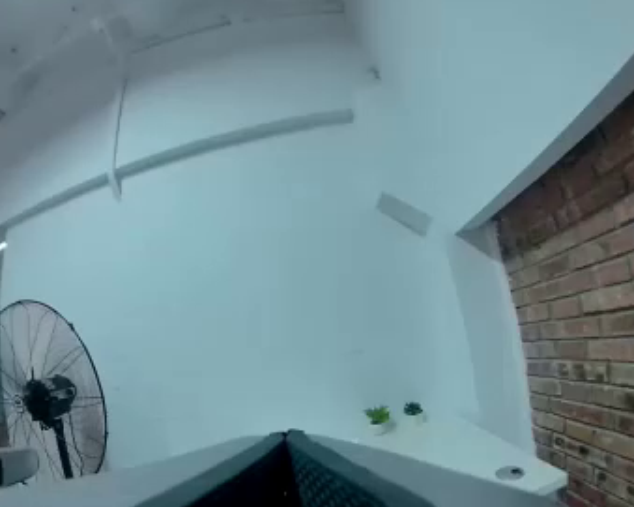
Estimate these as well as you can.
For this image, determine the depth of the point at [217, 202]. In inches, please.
46.8 in

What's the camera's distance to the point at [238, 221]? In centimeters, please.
115.9 cm

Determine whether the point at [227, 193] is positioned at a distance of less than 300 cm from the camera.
yes

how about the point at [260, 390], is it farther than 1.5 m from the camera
no

